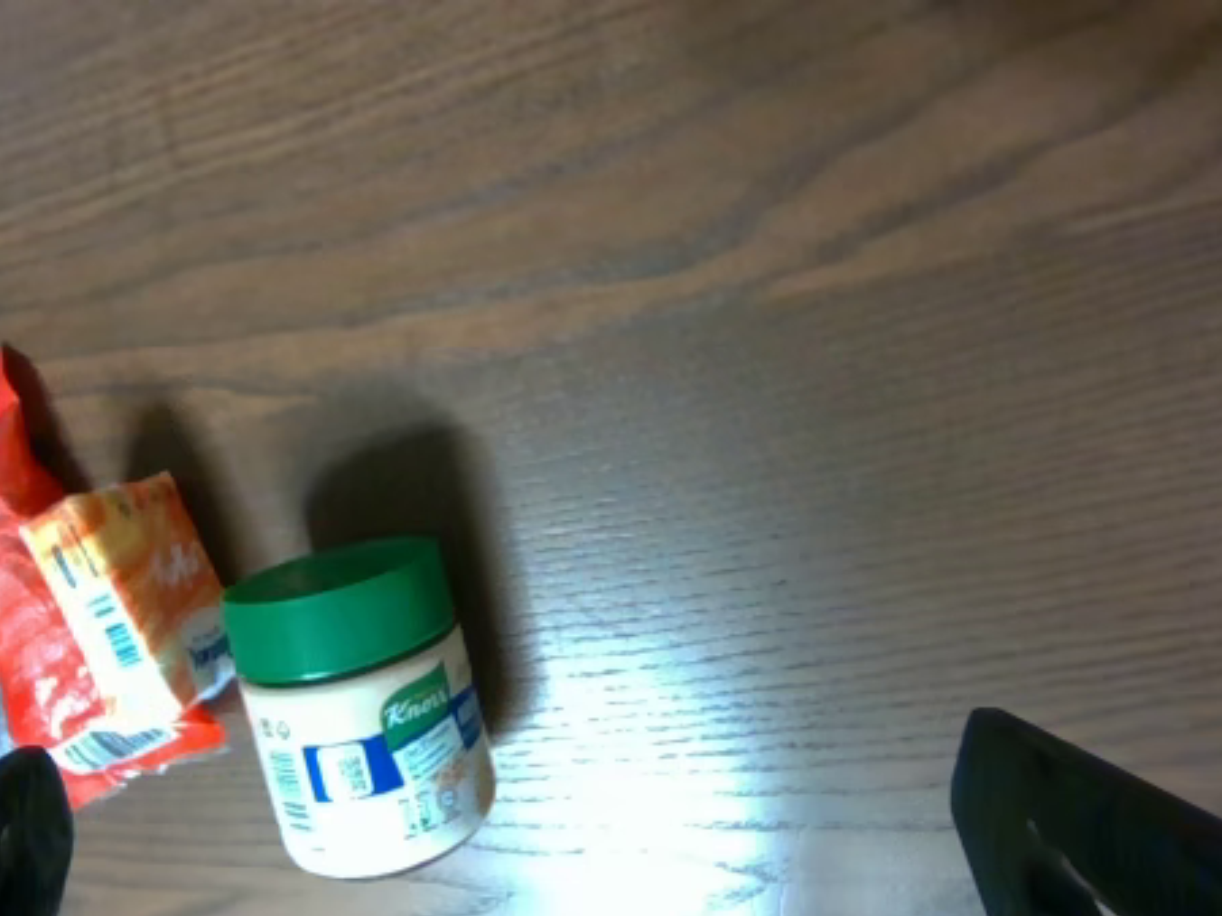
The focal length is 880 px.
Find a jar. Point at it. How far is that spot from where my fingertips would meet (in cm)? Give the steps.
Where the fingertips would meet: pixel (486, 807), depth ≈ 9.5 cm
Jar: pixel (348, 646), depth ≈ 23.1 cm
Ahead = object depth - fingertip depth = 23.1 - 9.5 = 13.6 cm
Right of the fingertips ≈ -3.6 cm
Down from the fingertips ≈ 0.8 cm
Total distance = √(ahead² + right² + down²) = √(13.6² + (-3.6)² + 0.8²) = 14.1 cm
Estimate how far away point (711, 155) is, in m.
0.24
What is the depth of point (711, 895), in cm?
28.3
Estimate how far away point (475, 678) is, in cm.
29.0
